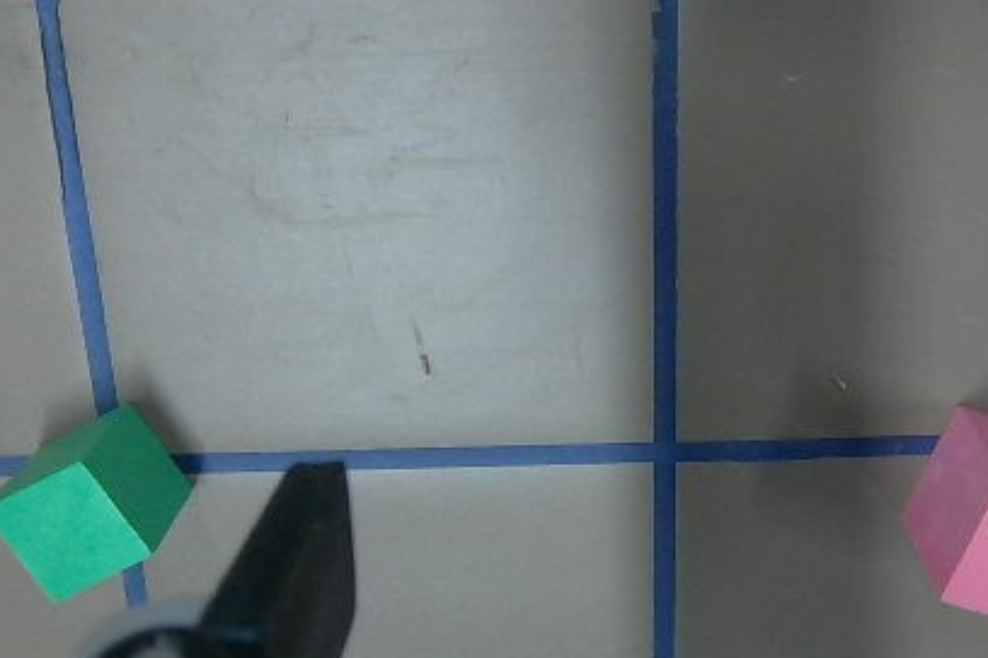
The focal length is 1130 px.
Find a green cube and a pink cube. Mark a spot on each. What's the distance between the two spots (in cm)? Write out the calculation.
Green cube: pixel (95, 499), depth ≈ 44.3 cm
Pink cube: pixel (972, 499), depth ≈ 45.1 cm
Difference across the image ≈ 34.5 cm
Depth difference = 45.1 - 44.3 = 0.8 cm
Straight-line distance = sqrt(difference across the image^2 + depth difference^2) = sqrt(34.5^2 + 0.8^2) = 34.5 cm
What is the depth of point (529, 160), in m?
0.454
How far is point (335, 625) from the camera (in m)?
0.136
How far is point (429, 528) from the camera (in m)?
0.500
